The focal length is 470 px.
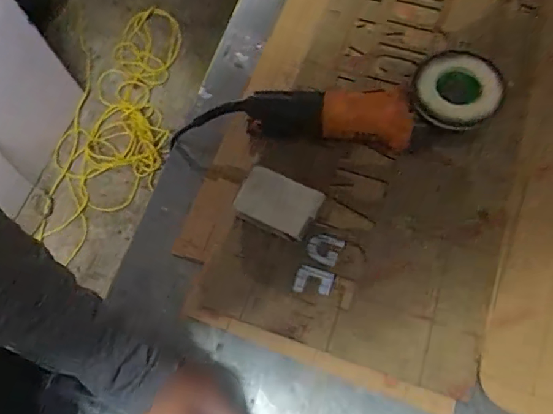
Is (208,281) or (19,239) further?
(208,281)

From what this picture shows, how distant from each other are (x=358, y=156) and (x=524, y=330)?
0.886 feet

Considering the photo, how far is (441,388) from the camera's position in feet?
1.60

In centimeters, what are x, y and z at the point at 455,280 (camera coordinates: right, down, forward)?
(20.3, 8.3, 53.0)

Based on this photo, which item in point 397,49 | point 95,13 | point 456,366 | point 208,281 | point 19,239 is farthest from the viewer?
point 95,13

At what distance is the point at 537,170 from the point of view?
1.966 feet

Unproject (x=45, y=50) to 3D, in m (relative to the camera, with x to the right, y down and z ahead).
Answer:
(-0.696, -0.471, 1.398)

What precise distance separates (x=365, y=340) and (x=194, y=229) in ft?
0.79

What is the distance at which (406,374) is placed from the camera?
492 millimetres

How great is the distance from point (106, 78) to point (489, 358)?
5.030 ft

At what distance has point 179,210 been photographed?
1.950 feet

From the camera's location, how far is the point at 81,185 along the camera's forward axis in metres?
1.47

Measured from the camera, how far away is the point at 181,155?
60.6 cm

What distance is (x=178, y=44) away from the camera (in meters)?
1.61

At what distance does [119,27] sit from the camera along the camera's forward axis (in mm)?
1638

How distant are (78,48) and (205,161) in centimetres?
128.9

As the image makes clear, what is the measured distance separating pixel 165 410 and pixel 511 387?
13.78 inches

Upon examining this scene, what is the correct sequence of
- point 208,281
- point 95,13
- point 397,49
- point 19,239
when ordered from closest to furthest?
point 19,239 < point 208,281 < point 397,49 < point 95,13

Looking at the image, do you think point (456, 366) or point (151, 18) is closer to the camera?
point (456, 366)

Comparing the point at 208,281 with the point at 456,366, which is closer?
the point at 456,366

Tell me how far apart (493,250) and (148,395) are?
40.7 centimetres

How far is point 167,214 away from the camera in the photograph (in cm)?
59.2

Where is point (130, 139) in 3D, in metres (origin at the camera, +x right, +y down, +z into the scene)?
(-0.467, -0.215, 1.487)
